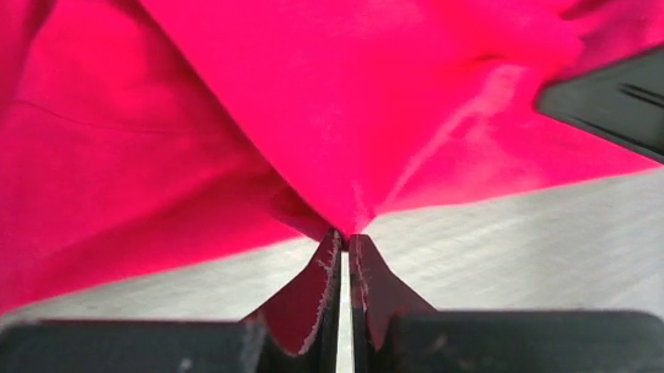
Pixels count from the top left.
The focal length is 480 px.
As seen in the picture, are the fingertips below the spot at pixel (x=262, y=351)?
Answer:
No.
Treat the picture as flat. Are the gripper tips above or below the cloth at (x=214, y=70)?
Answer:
In the picture, the gripper tips are below the cloth at (x=214, y=70).
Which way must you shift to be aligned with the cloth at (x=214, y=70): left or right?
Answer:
From what I can see, left.
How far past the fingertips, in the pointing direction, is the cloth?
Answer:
4.5 cm or so.
